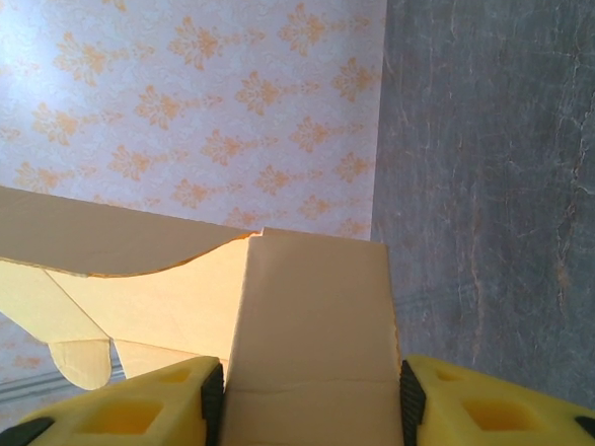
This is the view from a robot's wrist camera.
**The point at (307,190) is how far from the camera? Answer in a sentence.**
The camera is 0.629 m from the point at (307,190).

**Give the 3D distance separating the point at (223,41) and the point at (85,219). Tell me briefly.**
Straight line: 0.393 m.

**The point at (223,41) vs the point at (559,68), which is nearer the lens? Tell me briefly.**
The point at (559,68), I think.

